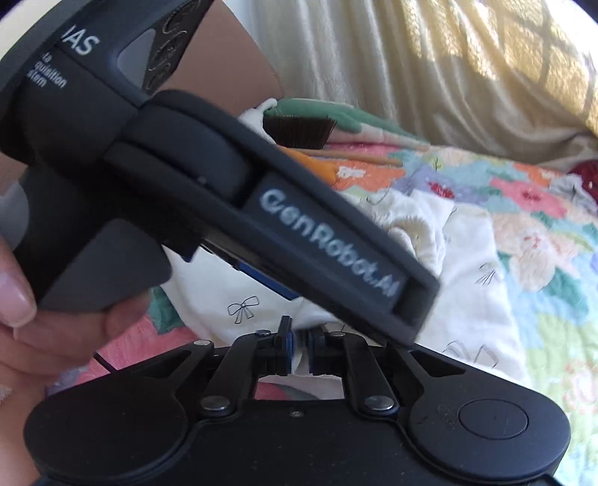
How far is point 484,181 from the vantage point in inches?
16.17

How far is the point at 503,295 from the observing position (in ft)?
0.631

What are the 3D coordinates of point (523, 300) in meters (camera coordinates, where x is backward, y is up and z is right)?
(-0.197, -0.039, 0.216)

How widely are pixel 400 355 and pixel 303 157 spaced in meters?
0.409

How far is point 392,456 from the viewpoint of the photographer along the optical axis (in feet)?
0.134

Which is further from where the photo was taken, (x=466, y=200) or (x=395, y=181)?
(x=395, y=181)

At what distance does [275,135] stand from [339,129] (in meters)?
0.136

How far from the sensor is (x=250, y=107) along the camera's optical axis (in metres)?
0.509

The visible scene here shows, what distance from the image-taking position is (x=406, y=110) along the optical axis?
774 millimetres

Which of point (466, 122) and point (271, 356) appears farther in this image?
point (466, 122)

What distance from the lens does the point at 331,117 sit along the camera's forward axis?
0.521 meters

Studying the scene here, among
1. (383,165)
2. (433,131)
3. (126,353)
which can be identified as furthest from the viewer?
(433,131)

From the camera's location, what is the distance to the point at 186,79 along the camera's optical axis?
1.148 feet

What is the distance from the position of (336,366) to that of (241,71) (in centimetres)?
56.7

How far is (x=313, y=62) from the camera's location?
77.2cm

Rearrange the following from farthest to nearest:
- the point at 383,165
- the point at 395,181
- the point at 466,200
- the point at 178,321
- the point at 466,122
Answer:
1. the point at 466,122
2. the point at 383,165
3. the point at 395,181
4. the point at 466,200
5. the point at 178,321

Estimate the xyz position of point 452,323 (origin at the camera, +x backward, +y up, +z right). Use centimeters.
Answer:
(-18.5, -4.9, 11.9)

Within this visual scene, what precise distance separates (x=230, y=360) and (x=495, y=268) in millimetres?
253

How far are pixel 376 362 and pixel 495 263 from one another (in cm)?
22.7

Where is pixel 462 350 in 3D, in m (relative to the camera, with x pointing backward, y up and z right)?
(-0.165, -0.065, 0.118)

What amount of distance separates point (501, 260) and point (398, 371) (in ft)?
0.865

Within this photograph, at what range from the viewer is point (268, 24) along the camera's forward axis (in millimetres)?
735

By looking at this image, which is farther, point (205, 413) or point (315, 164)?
point (315, 164)
